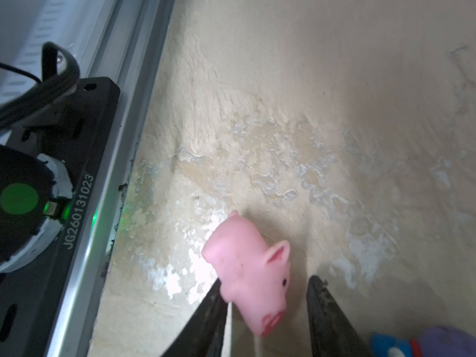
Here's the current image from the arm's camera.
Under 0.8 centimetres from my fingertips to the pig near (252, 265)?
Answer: No
